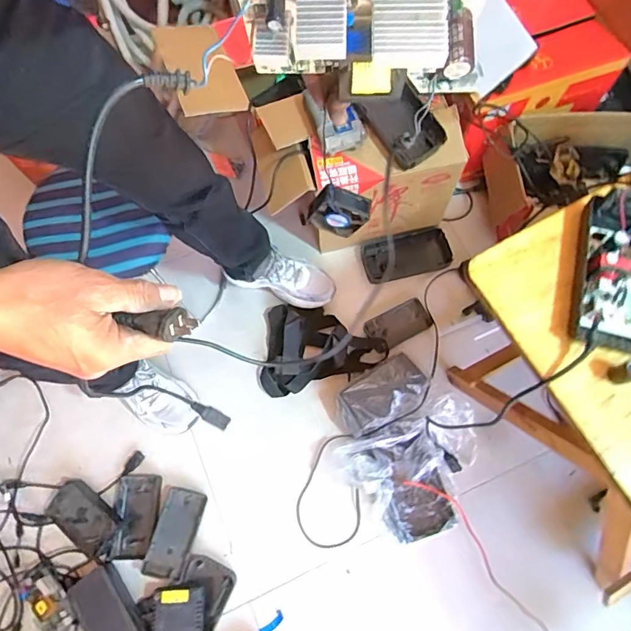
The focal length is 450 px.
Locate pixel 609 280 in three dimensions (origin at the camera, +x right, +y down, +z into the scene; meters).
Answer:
(0.323, -0.039, 0.499)

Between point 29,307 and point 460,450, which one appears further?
point 460,450

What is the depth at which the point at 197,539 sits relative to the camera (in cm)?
91.3

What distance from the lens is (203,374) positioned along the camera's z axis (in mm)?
1075

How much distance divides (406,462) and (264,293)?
0.509 metres

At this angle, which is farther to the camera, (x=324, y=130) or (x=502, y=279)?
(x=324, y=130)

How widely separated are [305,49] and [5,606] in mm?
1105

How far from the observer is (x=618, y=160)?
3.645 feet

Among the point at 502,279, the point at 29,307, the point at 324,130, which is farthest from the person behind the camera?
the point at 324,130

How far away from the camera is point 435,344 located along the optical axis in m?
1.031

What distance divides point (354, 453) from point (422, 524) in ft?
0.635

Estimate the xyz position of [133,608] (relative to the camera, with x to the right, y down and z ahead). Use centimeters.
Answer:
(-34.2, 55.0, 85.1)

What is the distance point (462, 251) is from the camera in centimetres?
113.2

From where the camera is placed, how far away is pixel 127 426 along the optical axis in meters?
1.010

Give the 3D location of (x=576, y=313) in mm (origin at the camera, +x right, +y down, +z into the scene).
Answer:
(293, -2, 509)

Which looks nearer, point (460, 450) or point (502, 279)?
point (502, 279)

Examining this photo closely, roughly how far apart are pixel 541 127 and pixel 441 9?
35.80 inches

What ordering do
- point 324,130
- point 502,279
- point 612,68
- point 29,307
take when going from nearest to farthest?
point 29,307 → point 502,279 → point 324,130 → point 612,68

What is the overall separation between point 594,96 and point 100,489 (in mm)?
1441

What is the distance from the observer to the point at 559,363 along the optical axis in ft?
1.635

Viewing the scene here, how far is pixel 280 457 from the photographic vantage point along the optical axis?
1004mm

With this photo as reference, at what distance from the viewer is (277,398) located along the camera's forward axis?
103.7 cm

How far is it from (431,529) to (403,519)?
5.9 cm
